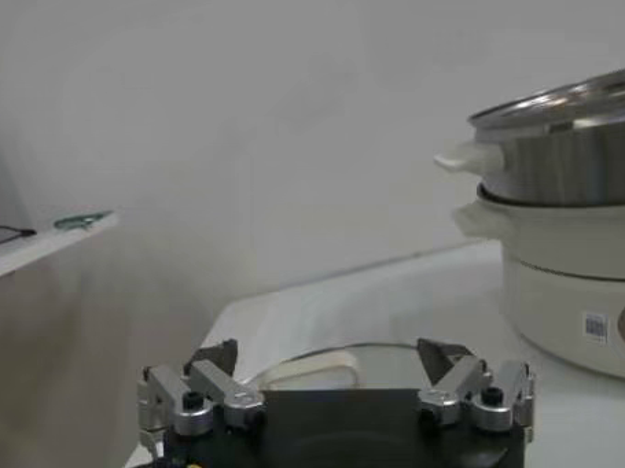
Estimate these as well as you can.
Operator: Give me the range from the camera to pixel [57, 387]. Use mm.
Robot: 882mm
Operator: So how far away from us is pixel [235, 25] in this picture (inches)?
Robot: 27.9in
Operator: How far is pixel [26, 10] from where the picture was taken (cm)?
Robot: 72.9cm
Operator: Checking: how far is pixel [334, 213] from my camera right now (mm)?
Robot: 766mm
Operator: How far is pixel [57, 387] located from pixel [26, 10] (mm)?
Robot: 692mm
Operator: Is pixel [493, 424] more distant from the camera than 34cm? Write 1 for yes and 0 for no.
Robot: 0
